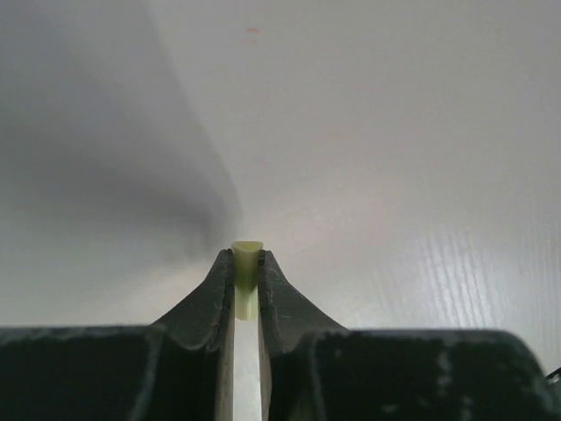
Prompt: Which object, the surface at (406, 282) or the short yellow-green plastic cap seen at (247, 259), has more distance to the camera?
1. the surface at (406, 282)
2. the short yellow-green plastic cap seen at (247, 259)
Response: 1.

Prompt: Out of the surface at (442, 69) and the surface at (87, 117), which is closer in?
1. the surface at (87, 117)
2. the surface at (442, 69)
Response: 1.

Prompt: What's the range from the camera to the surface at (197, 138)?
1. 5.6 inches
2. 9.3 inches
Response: 1.

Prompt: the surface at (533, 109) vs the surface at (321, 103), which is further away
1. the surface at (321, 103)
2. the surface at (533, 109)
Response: 2.

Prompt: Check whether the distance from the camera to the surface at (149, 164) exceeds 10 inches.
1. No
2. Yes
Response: 1.

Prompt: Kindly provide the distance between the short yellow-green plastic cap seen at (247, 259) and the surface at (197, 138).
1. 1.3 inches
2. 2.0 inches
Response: 2.

